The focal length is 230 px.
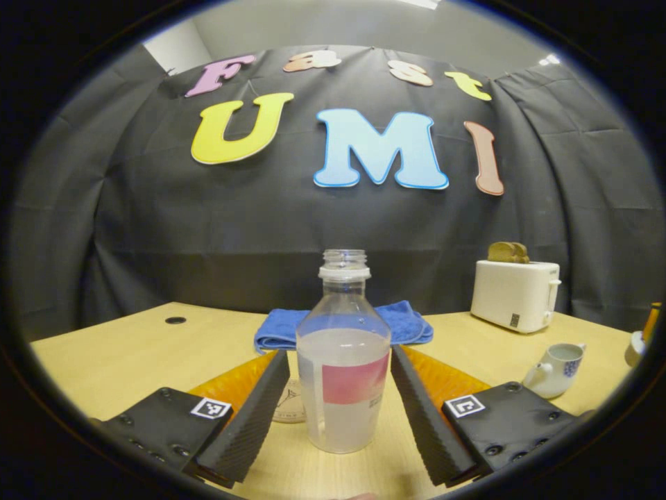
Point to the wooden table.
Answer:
[118, 354]

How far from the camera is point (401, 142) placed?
21.99 inches

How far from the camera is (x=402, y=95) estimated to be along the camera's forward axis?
1.876 ft

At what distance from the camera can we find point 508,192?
0.575m

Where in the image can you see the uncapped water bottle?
(343,361)

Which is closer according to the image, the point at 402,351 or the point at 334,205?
the point at 402,351

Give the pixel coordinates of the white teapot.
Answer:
(553, 370)

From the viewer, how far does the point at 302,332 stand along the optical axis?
12.8 centimetres

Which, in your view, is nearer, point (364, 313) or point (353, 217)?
point (364, 313)

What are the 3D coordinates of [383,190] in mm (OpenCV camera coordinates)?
(135, -179, 558)

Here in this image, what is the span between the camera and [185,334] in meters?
0.386

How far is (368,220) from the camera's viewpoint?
558mm

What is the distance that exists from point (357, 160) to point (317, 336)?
0.558 meters

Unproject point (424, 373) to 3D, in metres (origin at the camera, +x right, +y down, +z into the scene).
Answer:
(0.053, 0.081, 0.101)

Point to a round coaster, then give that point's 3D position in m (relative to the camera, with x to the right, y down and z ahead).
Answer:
(289, 411), at (-0.052, 0.216, 0.192)

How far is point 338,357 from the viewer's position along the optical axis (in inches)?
4.41

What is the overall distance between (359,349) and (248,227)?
0.522 m

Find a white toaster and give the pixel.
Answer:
[517, 295]

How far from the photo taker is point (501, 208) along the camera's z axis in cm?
57.2

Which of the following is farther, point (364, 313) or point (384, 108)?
point (384, 108)

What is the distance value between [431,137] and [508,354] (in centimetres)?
68.9

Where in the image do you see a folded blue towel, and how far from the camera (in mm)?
[404, 323], 434 mm

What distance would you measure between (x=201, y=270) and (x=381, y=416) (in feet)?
1.975
